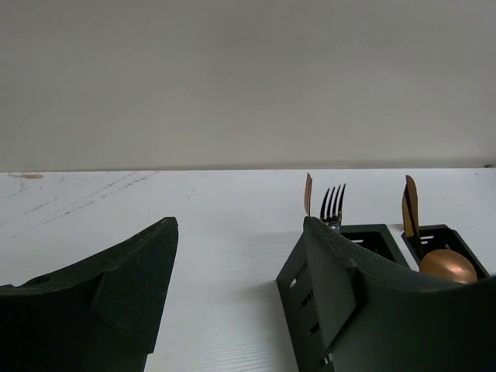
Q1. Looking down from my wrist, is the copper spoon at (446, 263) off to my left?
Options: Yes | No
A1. No

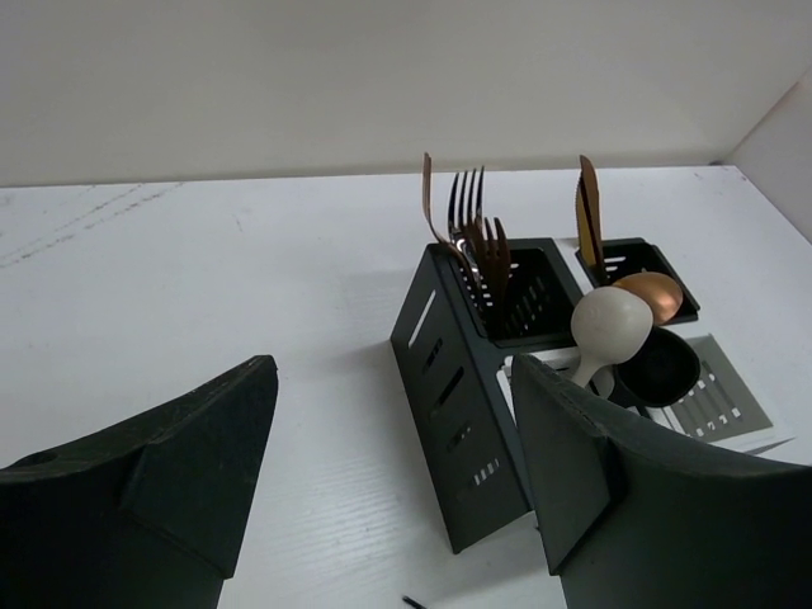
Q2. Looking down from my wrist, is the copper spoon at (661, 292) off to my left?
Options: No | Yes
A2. No

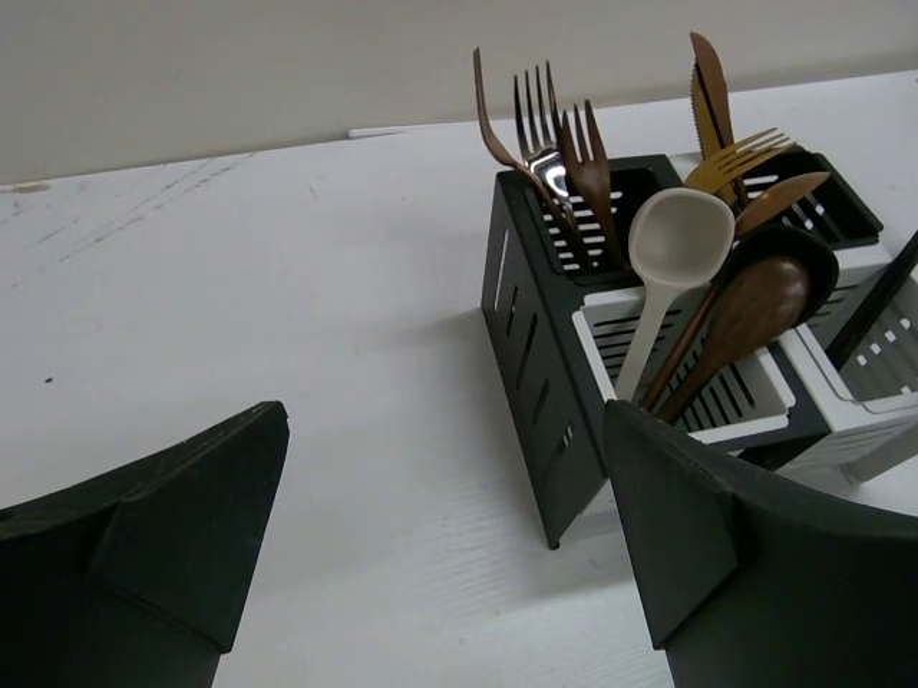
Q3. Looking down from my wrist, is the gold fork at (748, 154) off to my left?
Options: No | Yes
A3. No

